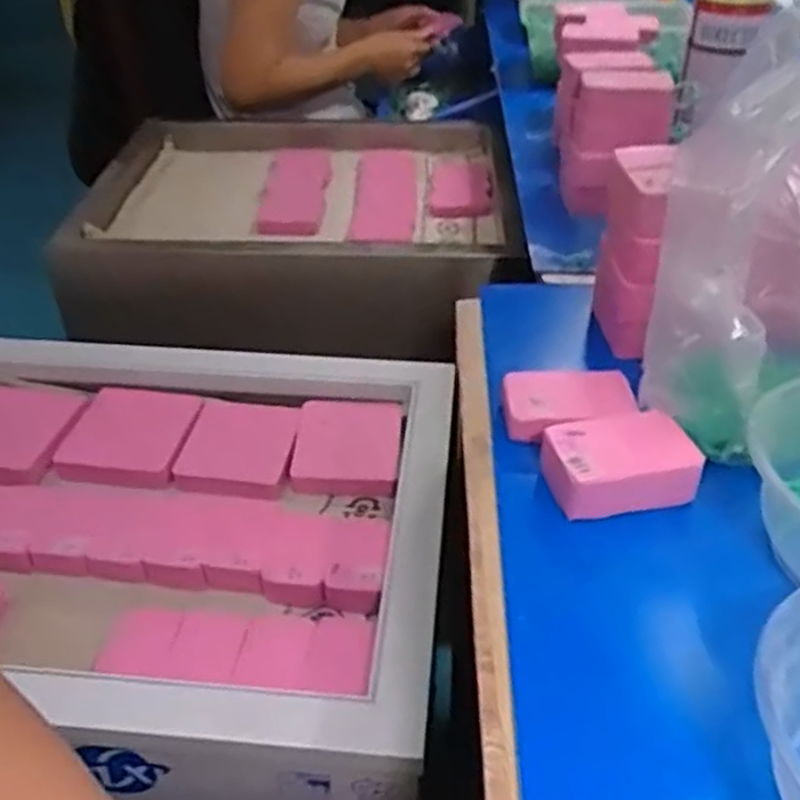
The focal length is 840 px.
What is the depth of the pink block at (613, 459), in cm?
44.0
